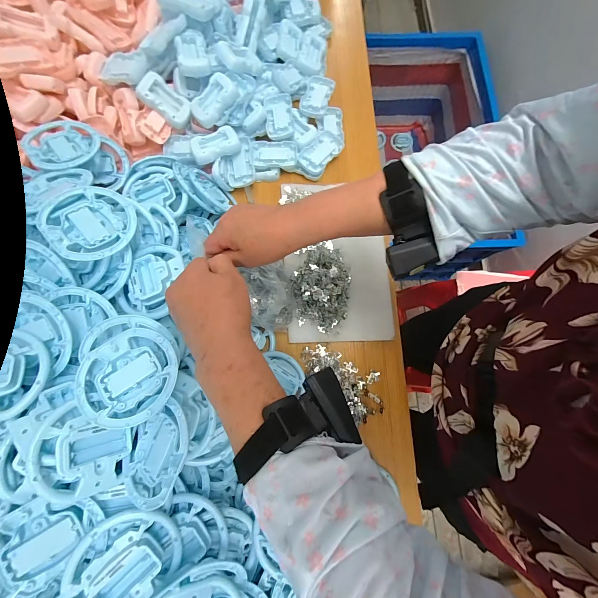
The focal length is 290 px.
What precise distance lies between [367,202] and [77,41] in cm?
61.0

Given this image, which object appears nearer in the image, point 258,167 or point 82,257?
point 82,257

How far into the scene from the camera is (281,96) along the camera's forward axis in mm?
573

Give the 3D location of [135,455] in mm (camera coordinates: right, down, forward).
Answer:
(-183, 175, 327)

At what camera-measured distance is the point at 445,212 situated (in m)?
0.259

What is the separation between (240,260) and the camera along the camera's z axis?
0.338 metres

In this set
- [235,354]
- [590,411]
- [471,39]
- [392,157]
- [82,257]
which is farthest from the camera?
[392,157]

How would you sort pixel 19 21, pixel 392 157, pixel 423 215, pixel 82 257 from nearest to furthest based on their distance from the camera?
pixel 423 215 < pixel 82 257 < pixel 19 21 < pixel 392 157

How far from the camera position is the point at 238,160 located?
55.6cm

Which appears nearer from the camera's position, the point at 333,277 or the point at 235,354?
the point at 235,354

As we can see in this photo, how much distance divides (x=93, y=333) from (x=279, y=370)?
0.250 metres

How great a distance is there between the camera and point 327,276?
0.500 meters

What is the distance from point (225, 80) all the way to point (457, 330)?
0.552 m

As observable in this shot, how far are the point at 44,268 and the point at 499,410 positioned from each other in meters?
0.531

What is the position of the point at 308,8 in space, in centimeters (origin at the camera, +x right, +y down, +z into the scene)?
(2.0, -62.3, 62.8)

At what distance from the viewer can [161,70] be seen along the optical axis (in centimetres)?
52.8

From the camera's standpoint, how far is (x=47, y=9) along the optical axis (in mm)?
488

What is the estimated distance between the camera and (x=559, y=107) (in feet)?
0.688

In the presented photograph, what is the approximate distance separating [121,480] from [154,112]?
22.51 inches

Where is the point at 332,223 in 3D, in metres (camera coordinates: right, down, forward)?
(0.033, -0.074, 0.289)

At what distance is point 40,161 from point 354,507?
0.595m

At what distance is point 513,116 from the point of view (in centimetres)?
25.1

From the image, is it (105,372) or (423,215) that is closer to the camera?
(423,215)
